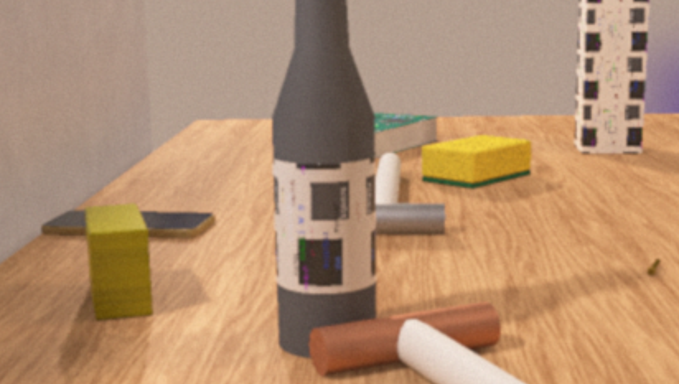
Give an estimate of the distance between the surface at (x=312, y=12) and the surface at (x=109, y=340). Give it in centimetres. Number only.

23.8

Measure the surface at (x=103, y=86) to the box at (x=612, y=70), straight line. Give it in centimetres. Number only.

67.5

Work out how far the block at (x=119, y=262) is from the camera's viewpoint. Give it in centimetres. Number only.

66.2

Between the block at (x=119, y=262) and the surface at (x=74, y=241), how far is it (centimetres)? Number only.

23.6

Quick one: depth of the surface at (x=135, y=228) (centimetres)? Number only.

66.5

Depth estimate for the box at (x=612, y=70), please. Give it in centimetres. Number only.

125.7

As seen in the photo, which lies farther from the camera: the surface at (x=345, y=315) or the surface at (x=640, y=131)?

surface at (x=640, y=131)

